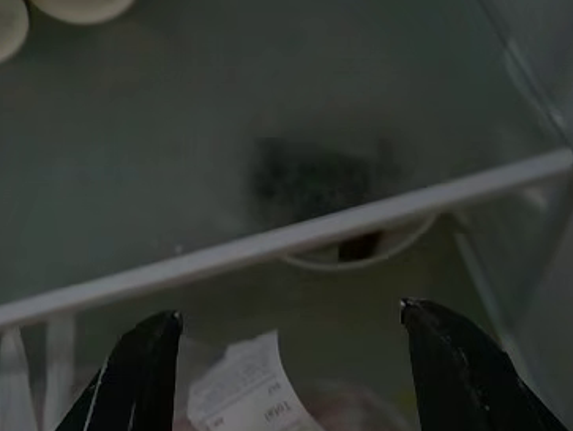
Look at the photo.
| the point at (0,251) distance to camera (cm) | 29.9 |
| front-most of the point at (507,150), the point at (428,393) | point at (428,393) |
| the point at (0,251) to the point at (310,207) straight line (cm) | 15.0 |
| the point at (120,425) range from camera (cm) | 7.8 |
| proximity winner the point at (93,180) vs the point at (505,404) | point at (505,404) |
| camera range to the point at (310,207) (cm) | 28.0 |
